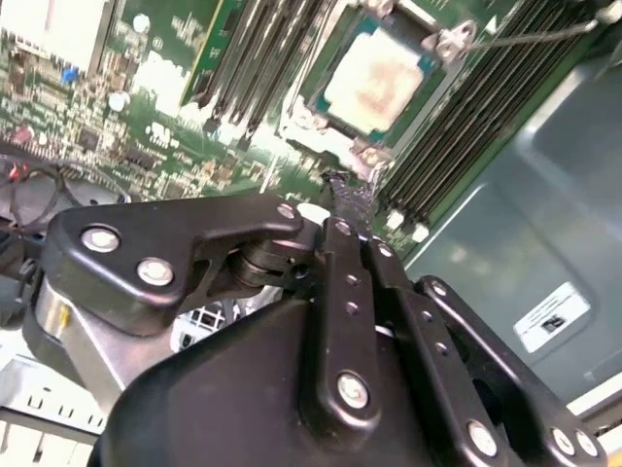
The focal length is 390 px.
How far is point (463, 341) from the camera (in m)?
0.11
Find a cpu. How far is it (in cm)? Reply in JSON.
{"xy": [378, 82], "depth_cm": 20.7}
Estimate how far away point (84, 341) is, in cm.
6.7
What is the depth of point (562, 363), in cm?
14.5
